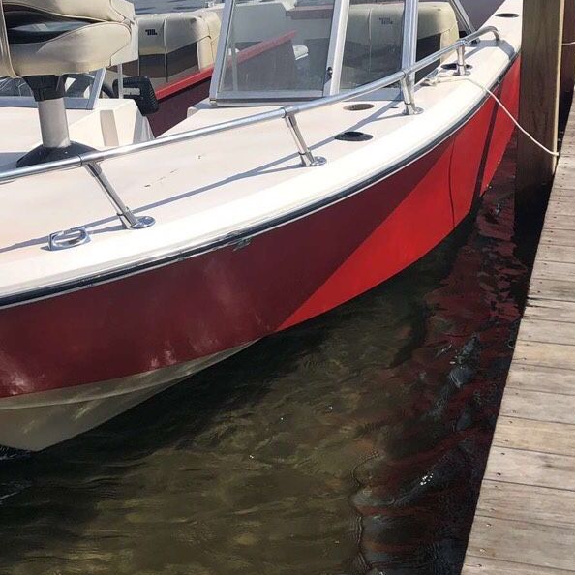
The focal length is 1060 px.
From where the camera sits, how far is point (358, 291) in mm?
5625

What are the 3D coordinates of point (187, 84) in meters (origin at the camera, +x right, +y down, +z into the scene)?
(-0.72, -1.45, 7.52)

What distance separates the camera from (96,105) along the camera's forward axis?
5632 mm

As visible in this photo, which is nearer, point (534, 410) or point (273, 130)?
point (534, 410)

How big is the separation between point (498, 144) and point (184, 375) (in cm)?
319

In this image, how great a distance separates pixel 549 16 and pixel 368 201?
6.40ft

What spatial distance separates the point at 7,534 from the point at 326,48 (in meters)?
3.15

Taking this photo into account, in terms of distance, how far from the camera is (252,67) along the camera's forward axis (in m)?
6.13

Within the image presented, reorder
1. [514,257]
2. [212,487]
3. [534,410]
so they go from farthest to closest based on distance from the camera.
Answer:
[514,257] > [212,487] > [534,410]

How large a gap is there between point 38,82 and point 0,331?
1.23 metres

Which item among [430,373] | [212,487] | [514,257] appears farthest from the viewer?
[514,257]

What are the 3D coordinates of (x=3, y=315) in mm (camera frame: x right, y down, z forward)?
(-1088, 105, 4062)

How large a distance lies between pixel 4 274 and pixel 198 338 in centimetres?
105

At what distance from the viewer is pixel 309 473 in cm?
490

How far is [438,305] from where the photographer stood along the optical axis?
253 inches

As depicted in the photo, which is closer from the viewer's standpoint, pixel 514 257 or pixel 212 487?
pixel 212 487

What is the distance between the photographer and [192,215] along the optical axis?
4.45 meters

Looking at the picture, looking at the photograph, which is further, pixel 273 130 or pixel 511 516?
pixel 273 130

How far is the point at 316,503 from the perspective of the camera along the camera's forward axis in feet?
15.4

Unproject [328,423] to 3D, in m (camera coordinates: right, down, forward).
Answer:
(0.20, 0.66, 5.27)

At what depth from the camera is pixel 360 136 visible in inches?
211

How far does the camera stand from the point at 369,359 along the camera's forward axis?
19.2ft

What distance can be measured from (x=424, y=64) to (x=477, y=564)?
3.14 m
